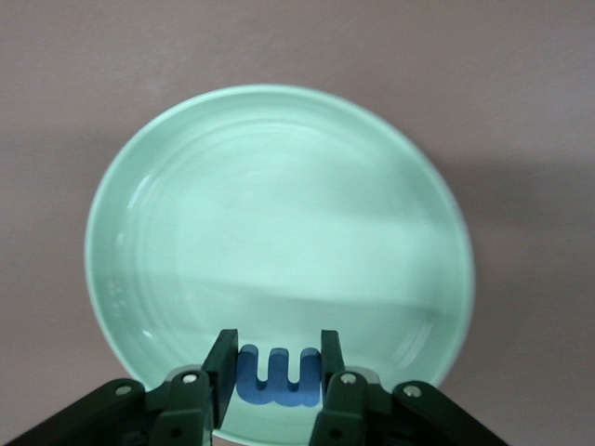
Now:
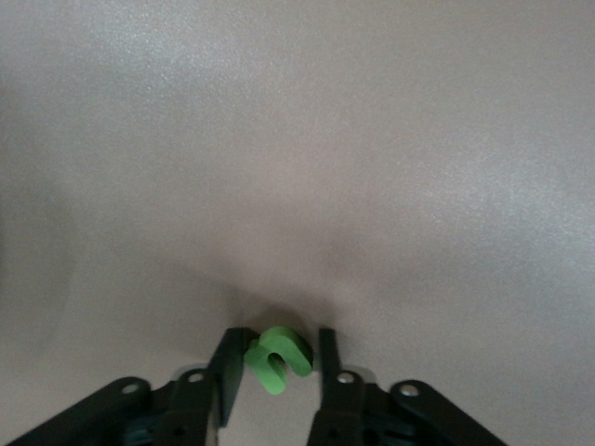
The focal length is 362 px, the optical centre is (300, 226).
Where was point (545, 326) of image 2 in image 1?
out of view
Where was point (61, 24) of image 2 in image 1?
[518, 46]
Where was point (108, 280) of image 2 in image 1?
[582, 244]
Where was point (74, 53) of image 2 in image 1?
[532, 65]
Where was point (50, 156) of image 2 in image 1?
[518, 158]
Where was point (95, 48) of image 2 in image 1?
[551, 55]
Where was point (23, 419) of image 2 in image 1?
[514, 380]
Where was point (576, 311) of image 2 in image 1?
out of view
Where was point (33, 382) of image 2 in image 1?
[519, 348]
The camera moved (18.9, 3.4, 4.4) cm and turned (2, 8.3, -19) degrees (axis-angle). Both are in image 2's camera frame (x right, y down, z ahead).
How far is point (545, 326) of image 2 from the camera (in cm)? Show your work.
Match in image 1: out of view, so can't triangulate
Depth by eye ≈ 14.9 cm
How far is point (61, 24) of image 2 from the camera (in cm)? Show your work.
Match in image 1: (518, 46)
Lens distortion: small
Corrected for the turn = (518, 46) rotated by (-2, -8.3, 19) degrees = (490, 140)
Shift in x = 490 - 61 = 429 px
Pixels from centre = 490 - 300 = 190 px
Depth = (focal length * move right - pixels from centre * move ahead) / shift = (362 * 18.9 - 190 * 4.4) / 429 = (6841.8 - 836) / 429 = 6005.8 / 429 = 14.0 cm
